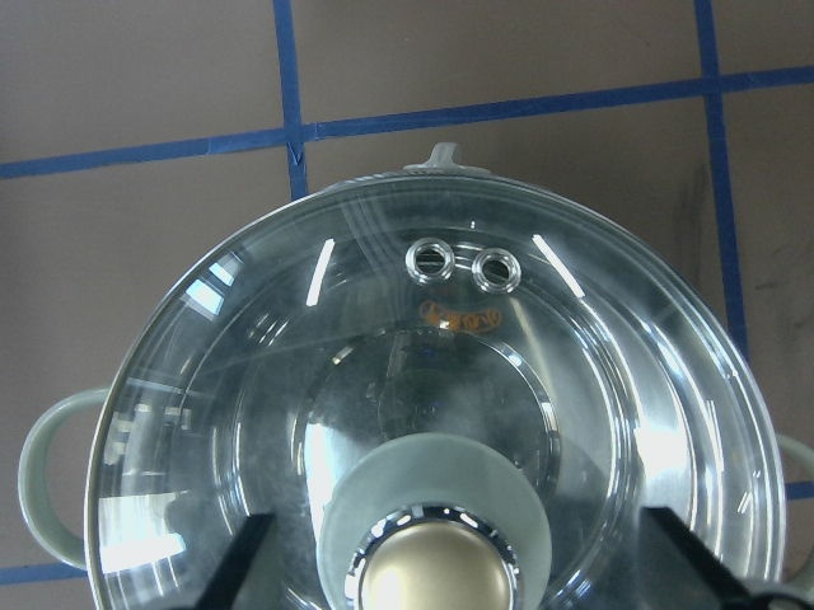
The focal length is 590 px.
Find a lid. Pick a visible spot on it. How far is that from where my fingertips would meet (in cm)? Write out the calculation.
Where the fingertips would meet: at (454, 522), depth ≈ 16.0 cm
Lid: at (600, 399), depth ≈ 24.9 cm
Ahead = object depth − fingertip depth = 24.9 − 16.0 = 8.9 cm
Right of the fingertips ≈ 6.8 cm
Down from the fingertips ≈ -1.8 cm
Total distance = √(ahead² + right² + down²) = √(8.9² + 6.8² + (-1.8)²) = 11.3 cm
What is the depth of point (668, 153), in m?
0.336
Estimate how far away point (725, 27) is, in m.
0.335
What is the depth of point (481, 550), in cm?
13.8
